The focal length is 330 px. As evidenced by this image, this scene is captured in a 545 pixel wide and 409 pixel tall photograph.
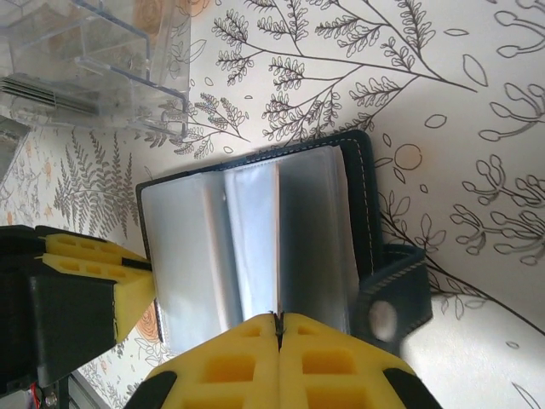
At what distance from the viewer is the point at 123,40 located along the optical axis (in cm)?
21.4

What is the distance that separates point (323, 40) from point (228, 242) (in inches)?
3.73

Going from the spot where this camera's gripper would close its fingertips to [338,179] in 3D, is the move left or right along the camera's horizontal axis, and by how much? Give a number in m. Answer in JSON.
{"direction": "right", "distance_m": 0.020}

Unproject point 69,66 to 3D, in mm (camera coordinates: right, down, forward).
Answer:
(-168, -112, 268)

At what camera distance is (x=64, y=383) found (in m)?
0.347

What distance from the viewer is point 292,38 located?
135mm

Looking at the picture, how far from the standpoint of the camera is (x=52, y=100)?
22.1cm

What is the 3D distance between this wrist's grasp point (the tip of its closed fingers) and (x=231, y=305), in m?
0.067

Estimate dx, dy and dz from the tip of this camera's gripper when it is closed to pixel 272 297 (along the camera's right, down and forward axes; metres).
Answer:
(-0.002, 0.003, 0.045)

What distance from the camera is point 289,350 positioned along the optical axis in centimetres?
6.9

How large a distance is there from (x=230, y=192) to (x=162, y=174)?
7.0 cm

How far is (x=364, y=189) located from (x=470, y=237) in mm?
36

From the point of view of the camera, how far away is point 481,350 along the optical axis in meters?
0.103

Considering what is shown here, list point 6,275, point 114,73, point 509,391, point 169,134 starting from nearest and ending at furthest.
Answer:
point 509,391 < point 6,275 < point 169,134 < point 114,73

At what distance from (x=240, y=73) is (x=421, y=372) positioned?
0.469ft

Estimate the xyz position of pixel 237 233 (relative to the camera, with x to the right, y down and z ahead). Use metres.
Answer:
(-0.017, 0.013, 0.152)

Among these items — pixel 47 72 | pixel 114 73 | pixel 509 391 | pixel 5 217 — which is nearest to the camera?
pixel 509 391

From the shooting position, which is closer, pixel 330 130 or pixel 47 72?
pixel 330 130

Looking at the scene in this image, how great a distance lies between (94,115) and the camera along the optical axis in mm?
246

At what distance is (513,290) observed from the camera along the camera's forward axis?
97mm

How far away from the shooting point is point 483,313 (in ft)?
0.335

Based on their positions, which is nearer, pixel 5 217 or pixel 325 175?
pixel 325 175

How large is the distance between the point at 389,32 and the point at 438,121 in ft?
0.114

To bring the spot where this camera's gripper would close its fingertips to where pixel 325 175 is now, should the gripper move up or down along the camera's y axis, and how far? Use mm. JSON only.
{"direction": "up", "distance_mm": 46}

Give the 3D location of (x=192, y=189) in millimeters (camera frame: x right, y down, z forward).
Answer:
(-40, -7, 160)

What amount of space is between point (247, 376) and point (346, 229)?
0.198 feet
